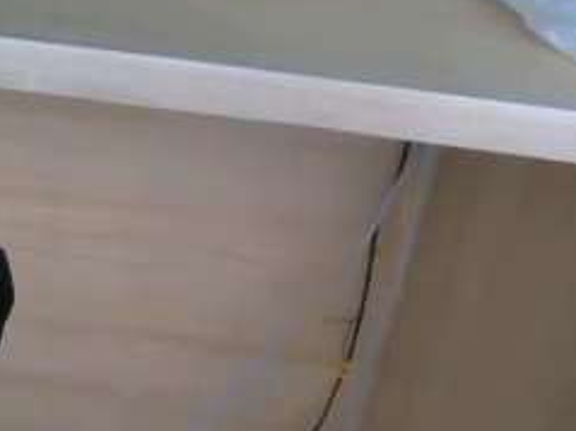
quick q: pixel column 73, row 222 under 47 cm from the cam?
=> No.
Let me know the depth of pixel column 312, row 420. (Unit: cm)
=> 102.7 cm.
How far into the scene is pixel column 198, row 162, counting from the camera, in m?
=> 0.788 m.
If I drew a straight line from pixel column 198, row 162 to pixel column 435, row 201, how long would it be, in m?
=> 0.234 m.
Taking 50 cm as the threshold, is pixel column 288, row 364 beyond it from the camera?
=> Yes.
